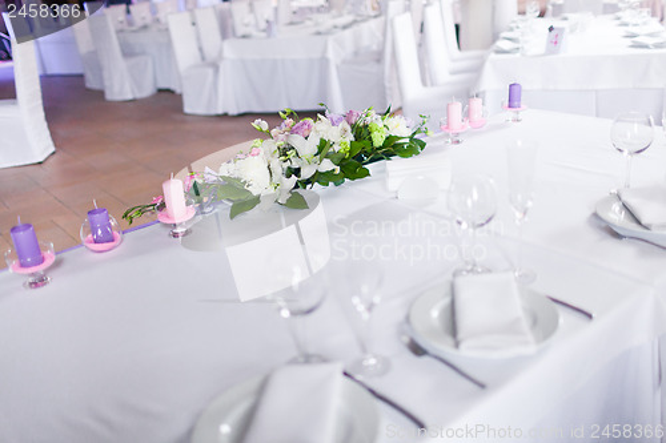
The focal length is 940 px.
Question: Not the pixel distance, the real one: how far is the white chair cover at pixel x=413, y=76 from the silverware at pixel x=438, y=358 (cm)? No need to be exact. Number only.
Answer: 296

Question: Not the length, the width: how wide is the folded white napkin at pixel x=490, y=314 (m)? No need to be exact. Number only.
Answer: 0.12

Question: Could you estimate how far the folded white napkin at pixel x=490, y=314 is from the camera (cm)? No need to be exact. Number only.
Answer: 151

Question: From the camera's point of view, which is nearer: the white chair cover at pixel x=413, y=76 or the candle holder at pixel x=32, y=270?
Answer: candle holder

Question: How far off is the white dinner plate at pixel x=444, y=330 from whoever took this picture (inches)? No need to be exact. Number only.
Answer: 60

